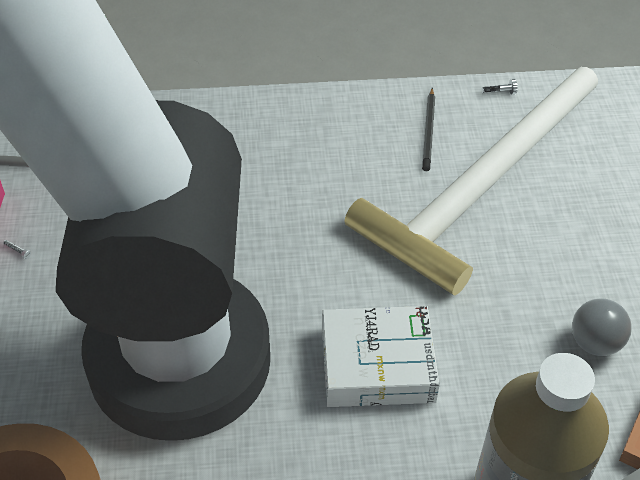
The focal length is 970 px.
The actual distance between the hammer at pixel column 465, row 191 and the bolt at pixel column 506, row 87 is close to 6.3 inches.
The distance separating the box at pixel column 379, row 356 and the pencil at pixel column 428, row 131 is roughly 10.3 inches.
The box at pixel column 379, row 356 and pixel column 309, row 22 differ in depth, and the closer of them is the box at pixel column 379, row 356.
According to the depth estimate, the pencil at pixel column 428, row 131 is 34.7 inches from the camera.
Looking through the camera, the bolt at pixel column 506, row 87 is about 36.1 inches away.
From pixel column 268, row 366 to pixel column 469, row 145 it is 11.8 inches.
